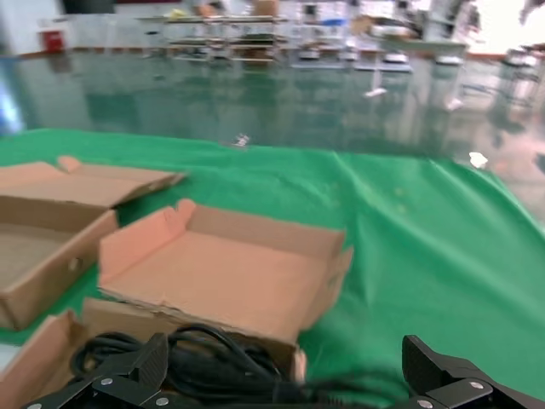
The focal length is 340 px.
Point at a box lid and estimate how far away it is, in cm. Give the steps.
Location: (254, 274)
Opposite edges: (100, 243), (339, 291)
Span in pixels = sqrt((339 - 100)^2 + (291 - 243)^2) = 244 px
Physical span ≈ 27.1 cm
Distance from the camera = focal length * physical span / span in pixels = 340 * 27.1 / 244 = 37.8 cm
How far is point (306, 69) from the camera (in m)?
4.648
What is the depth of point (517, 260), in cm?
43.7
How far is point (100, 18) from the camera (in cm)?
564.4
